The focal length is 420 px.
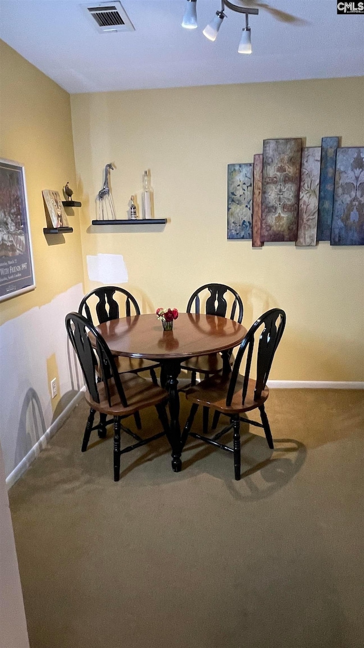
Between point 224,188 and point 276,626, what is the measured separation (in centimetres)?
281

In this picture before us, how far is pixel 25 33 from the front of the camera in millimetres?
2180

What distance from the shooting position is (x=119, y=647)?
146 centimetres

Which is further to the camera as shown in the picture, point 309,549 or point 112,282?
point 112,282

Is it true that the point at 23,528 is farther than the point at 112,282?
No

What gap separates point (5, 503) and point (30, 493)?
1392mm

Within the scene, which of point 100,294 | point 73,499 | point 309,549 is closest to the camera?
point 309,549

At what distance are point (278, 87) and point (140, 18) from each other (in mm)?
1391

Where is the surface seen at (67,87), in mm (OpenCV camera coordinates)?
(-842, -1740, 3088)

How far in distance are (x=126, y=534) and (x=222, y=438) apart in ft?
3.24

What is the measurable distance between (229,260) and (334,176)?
3.30 feet

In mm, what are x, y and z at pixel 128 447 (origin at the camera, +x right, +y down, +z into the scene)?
(-306, 705, 2383)

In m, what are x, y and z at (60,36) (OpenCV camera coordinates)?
(-0.65, -1.54, 2.24)

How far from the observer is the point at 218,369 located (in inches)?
108

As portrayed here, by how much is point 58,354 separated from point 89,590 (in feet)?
5.46

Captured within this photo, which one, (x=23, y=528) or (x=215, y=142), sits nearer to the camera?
(x=23, y=528)

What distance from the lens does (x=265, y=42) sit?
2.39 metres

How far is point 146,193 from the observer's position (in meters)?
3.33

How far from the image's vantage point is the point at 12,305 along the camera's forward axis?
7.72ft

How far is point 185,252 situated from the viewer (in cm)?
345

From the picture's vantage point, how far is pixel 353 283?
132 inches

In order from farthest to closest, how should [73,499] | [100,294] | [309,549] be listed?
[100,294] > [73,499] > [309,549]

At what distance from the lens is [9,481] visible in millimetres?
2312
